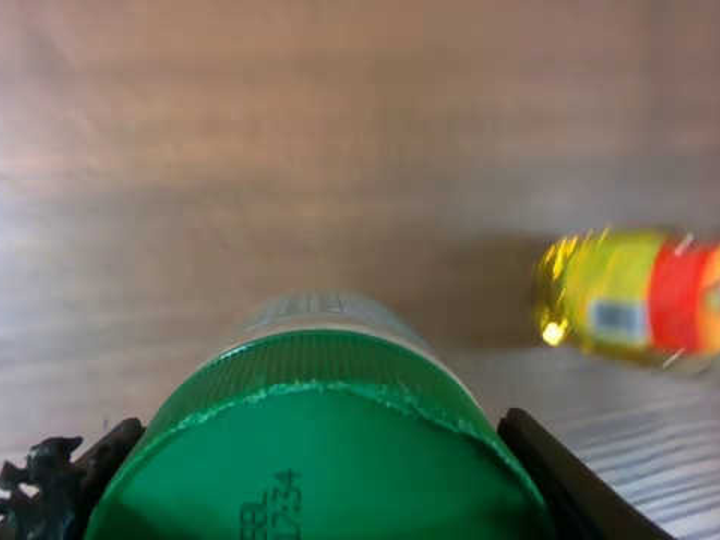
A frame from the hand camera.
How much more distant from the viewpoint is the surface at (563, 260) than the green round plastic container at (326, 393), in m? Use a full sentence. Subtracting the depth of the green round plastic container at (326, 393) from that of the surface at (563, 260) gives 0.193 m.
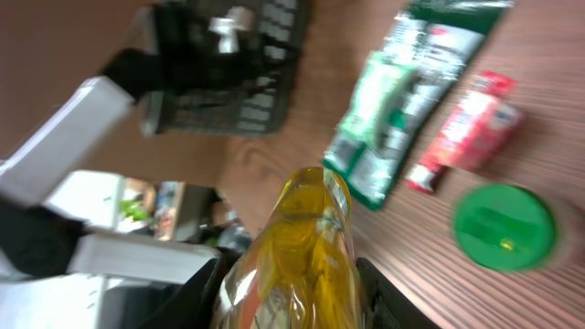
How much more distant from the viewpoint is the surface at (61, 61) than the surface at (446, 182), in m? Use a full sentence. Subtracting the depth of the surface at (446, 182) from that of the surface at (61, 61) gives 0.397 m.
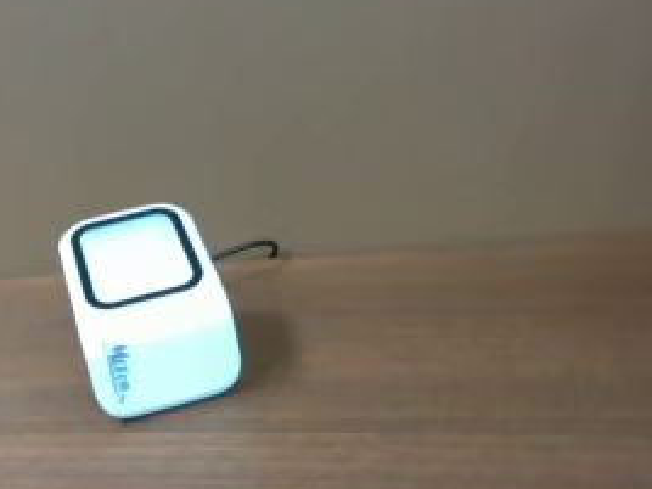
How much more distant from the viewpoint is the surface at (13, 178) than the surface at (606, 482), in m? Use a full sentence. Subtracting the depth of the surface at (606, 482) from that of the surface at (13, 178) gives 0.258 m.
